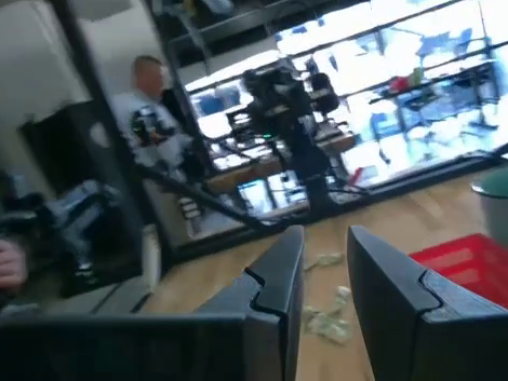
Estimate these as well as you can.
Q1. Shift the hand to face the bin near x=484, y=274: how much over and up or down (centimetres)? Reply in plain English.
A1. Go 19.4 cm right and 17.3 cm down.

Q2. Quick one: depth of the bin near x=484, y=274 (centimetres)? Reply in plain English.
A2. Close to 38.7 cm.

